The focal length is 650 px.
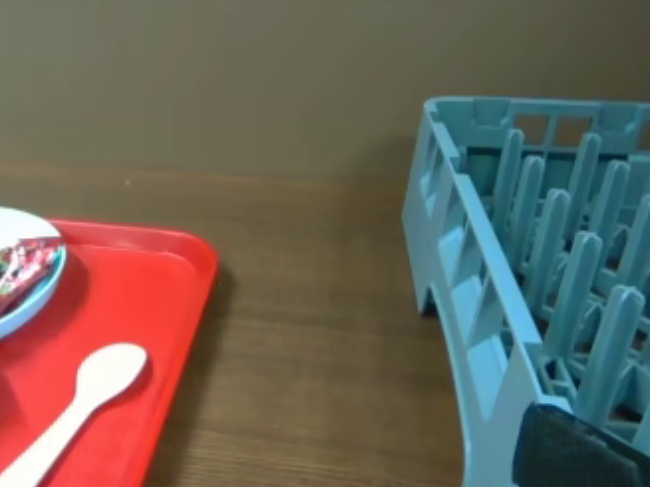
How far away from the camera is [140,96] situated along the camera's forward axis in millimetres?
585

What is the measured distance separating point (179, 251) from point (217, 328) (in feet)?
0.30

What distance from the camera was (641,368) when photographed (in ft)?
1.19

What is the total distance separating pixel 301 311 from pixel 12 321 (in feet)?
0.60

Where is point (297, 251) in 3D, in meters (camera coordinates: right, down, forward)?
(-0.023, 0.006, 0.504)

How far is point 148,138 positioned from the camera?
1.988 ft

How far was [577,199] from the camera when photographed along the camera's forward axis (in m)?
0.53

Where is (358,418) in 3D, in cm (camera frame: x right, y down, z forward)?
(1.6, 9.2, 35.7)

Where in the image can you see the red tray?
(179, 299)

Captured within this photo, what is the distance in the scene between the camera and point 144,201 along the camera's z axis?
55.9 centimetres

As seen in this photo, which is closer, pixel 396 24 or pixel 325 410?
pixel 325 410

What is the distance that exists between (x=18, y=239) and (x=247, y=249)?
0.583ft

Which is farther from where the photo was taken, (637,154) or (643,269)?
(637,154)

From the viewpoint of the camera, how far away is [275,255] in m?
0.50

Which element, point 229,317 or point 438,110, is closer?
point 229,317

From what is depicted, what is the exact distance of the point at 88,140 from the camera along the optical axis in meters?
0.61

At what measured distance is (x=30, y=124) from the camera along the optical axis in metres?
0.60
